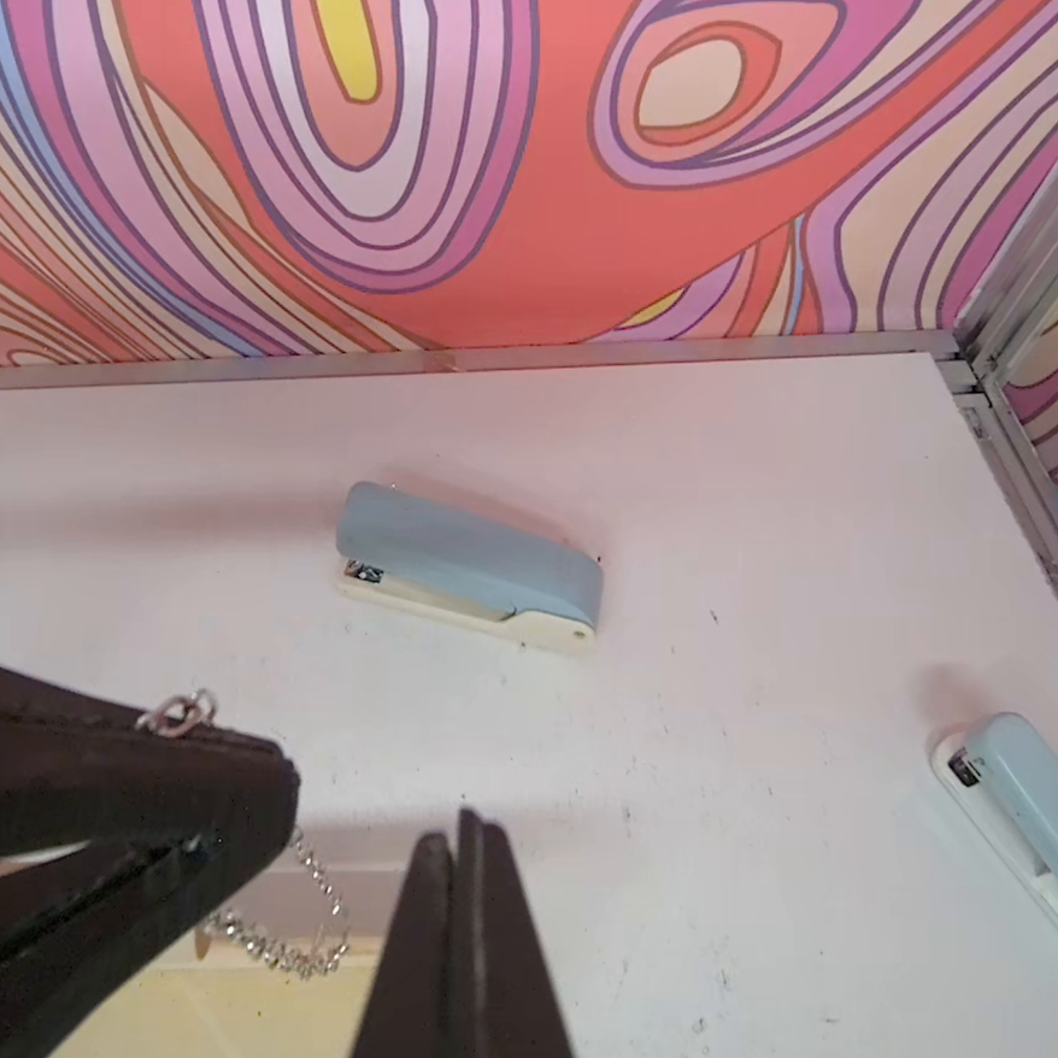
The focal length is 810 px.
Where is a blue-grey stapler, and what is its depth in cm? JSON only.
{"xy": [438, 560], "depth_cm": 42.7}
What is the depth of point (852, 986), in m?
0.365
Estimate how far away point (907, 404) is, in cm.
55.8
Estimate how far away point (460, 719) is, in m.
0.434
